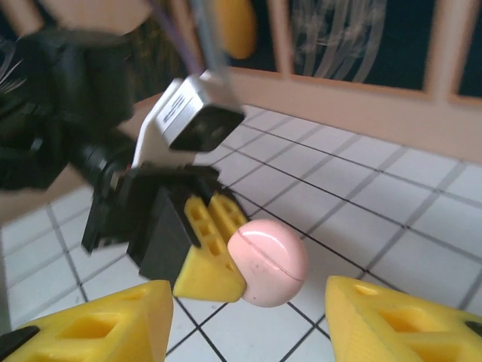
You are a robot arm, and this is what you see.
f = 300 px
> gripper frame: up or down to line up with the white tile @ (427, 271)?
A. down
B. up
A
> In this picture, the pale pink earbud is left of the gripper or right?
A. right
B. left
A
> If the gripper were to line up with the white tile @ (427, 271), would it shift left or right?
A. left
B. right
B
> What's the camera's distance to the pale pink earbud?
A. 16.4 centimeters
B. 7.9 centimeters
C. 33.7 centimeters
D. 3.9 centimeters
A
